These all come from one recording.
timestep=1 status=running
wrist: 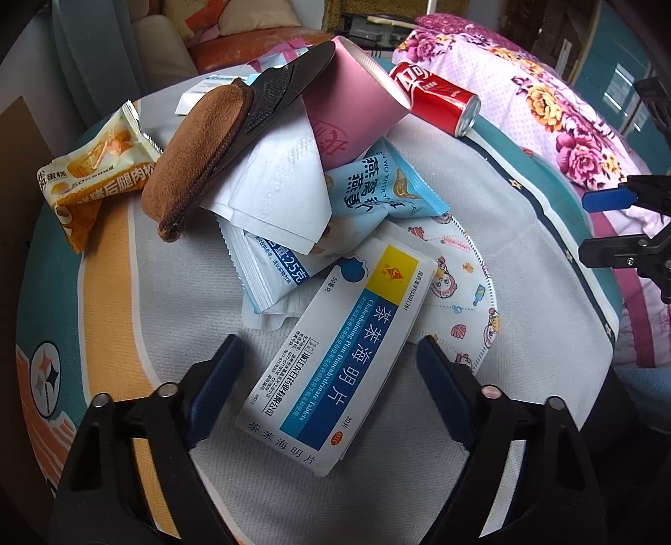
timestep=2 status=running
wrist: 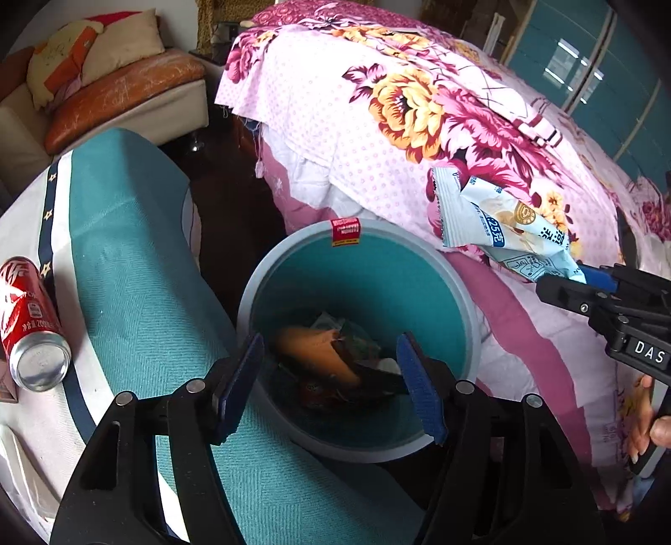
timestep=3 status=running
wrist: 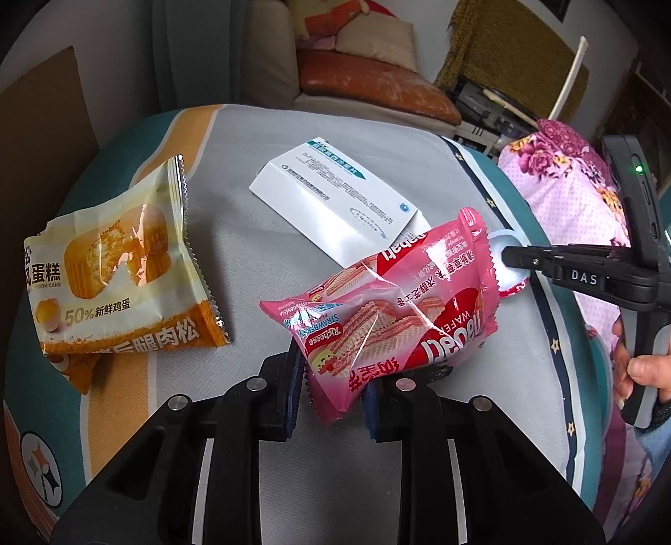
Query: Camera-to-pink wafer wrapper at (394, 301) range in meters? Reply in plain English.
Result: Roughly 0.095 meters from the viewpoint.
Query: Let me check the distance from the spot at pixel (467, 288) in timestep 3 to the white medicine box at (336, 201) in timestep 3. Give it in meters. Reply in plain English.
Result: Around 0.106 meters.
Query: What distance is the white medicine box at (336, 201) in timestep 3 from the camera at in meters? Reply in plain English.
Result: I'd estimate 0.169 meters.
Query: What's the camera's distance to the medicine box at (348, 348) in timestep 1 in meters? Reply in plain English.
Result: The depth is 0.105 meters.
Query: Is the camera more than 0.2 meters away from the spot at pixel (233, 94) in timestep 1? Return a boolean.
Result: False
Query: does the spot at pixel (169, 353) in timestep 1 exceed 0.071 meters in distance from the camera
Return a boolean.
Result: True
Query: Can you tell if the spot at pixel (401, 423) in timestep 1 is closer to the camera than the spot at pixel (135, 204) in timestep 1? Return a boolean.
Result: True
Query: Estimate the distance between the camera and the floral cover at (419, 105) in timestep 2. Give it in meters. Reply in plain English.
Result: Roughly 0.233 meters.
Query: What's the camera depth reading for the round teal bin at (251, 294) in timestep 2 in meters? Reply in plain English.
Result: It's roughly 0.211 meters from the lens.
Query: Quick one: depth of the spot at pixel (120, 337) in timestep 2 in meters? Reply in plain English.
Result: Looks like 0.122 meters.
